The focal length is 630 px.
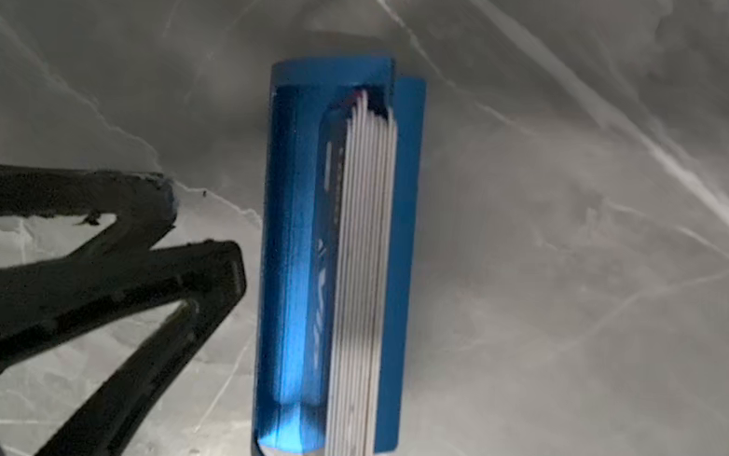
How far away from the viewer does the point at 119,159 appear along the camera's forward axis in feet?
0.676

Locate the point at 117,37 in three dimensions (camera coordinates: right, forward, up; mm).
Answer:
(-83, 201, 60)

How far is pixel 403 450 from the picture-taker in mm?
198

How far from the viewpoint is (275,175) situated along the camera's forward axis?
0.522 ft

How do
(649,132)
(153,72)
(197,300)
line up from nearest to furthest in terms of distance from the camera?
(197,300) → (649,132) → (153,72)

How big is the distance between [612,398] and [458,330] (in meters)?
0.045

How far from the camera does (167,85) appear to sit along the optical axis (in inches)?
7.87

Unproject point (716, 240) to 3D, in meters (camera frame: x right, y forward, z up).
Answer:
(0.091, 0.176, -0.003)

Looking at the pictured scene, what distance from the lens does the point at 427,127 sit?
0.186 meters

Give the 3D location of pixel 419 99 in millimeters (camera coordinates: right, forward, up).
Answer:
(15, 177, 34)

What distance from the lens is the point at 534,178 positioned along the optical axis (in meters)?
0.182

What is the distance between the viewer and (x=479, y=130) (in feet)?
0.603

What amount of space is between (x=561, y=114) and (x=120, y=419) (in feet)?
0.441

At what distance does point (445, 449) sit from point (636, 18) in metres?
0.125

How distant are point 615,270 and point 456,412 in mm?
59

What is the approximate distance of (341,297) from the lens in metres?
0.142

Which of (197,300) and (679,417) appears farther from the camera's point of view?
(679,417)

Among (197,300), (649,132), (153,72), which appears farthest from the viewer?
(153,72)

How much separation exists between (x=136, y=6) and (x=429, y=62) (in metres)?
0.098

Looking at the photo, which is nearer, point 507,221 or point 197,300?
point 197,300

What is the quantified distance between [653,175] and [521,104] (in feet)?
0.126

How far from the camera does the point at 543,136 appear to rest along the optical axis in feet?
0.594
